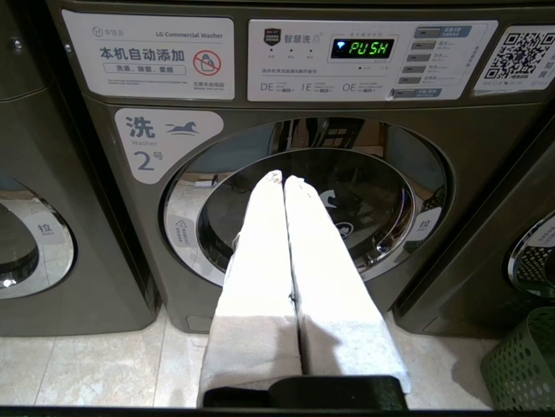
Of the two, pixel <46, 296> and pixel <117, 393>, the one nearest the camera is pixel <46, 296>.
The distance from the camera to pixel <529, 393> comes out to 36.0 in.
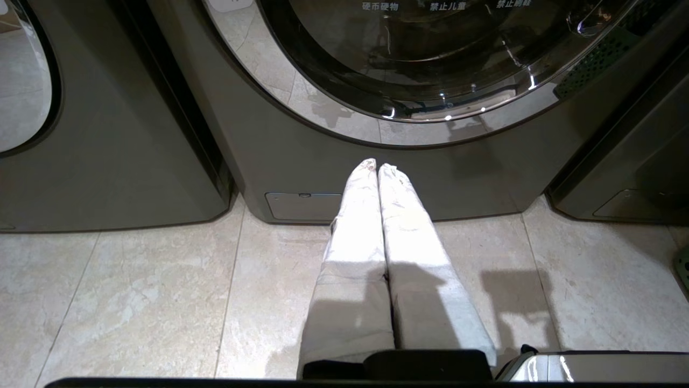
Of the two, pixel <469, 252> and pixel <423, 173>, the one nearest the camera is pixel <423, 173>.
The distance from the camera to pixel <566, 342> comes out to 26.1 in.
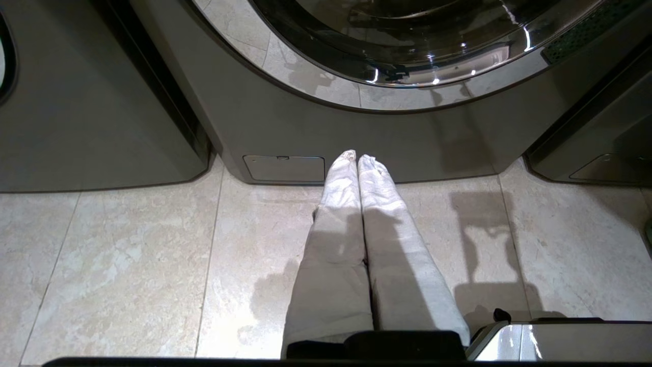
Of the two, pixel <193, 332> and pixel <533, 71>, the one nearest the camera is pixel <533, 71>.
The distance from the camera to pixel <257, 284> comes out to 26.8 in.
